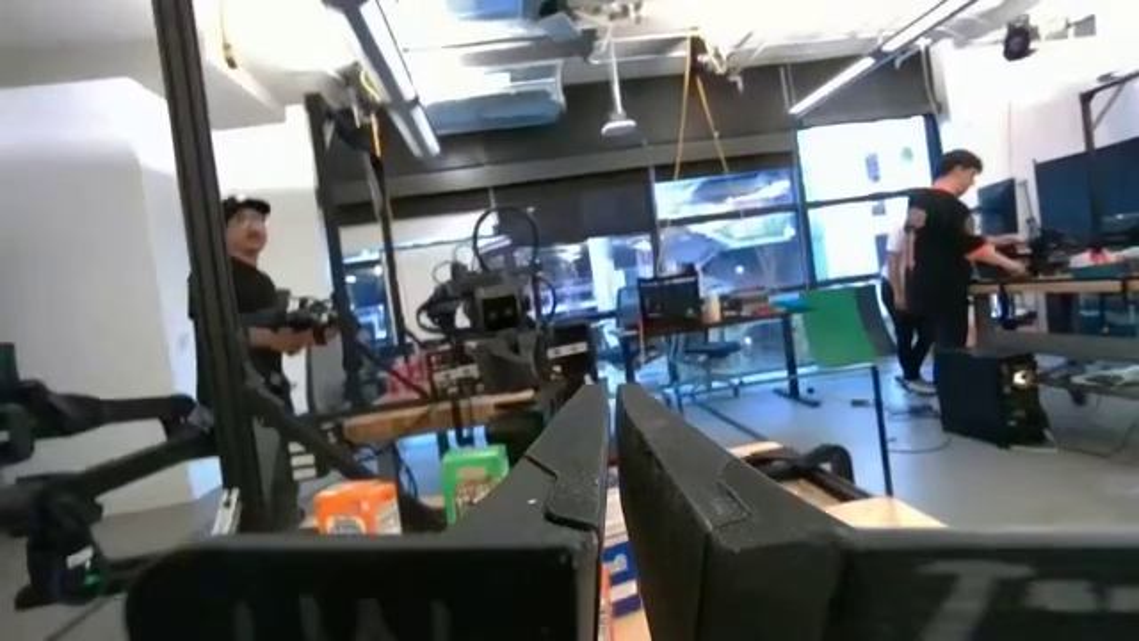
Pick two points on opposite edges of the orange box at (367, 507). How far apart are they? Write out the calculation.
Actual size ≈ 8.5 cm
Edges: (314, 507), (397, 507)
Size in pixels = 397 - 314 = 83 px
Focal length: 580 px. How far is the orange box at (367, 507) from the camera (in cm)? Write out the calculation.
Distance = focal length * actual size / size in pixels = 580 * 8.5 / 83 = 59.4 cm
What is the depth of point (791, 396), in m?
4.393
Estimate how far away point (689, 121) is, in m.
4.777
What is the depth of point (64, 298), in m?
3.198
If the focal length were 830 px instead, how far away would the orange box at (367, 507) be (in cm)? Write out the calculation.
Distance = focal length * actual size / size in pixels = 830 * 8.5 / 83 = 85.0 cm
